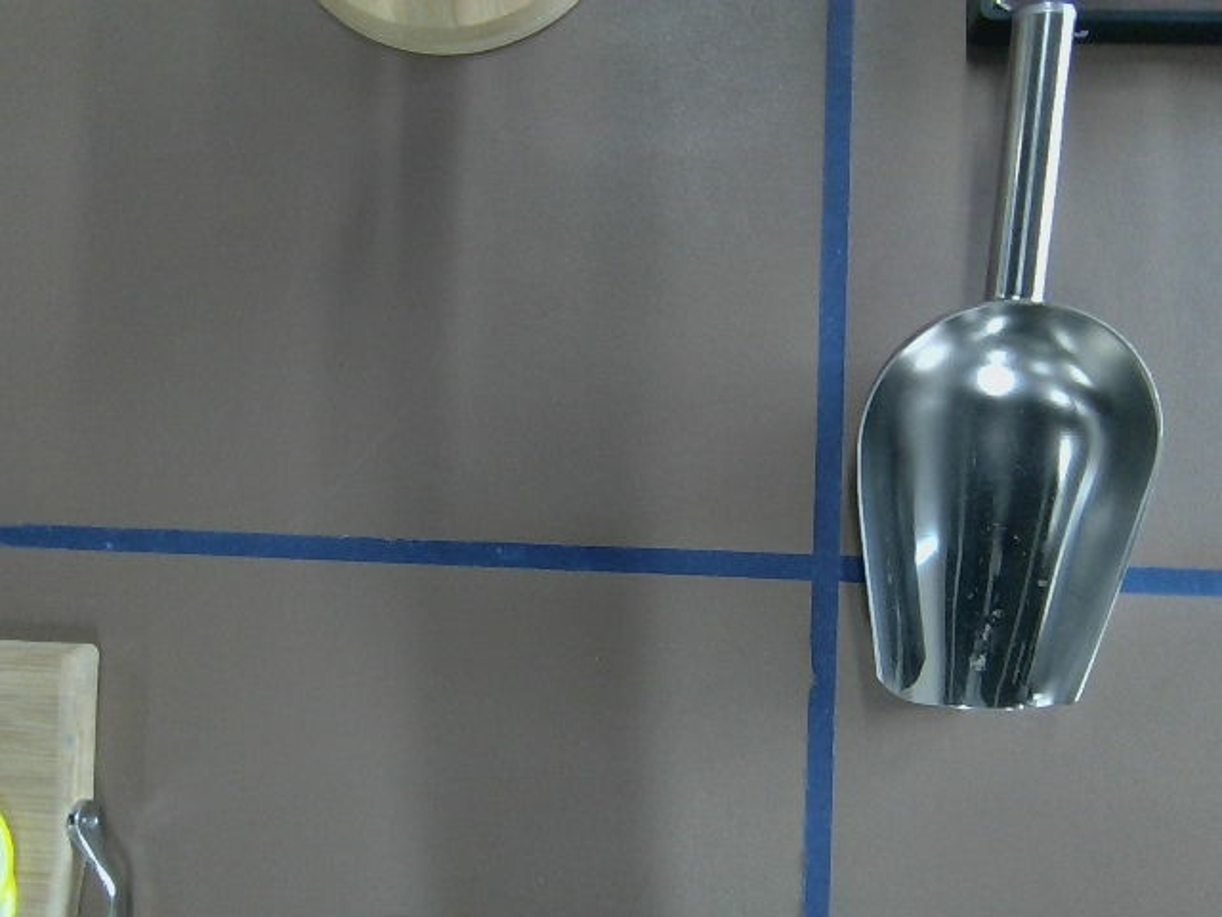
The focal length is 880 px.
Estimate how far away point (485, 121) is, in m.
0.35
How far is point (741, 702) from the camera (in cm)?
33.8
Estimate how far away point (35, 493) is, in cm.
36.6
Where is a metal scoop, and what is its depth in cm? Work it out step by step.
Pixel: (1012, 425)
Edge pixels: (921, 334), (1155, 396)
Span in pixels = √((1155 − 921)² + (396 − 334)²) = 242 px
Actual span ≈ 7.8 cm
Depth = focal length × actual span / span in pixels = 880 × 7.8 / 242 = 28.4 cm
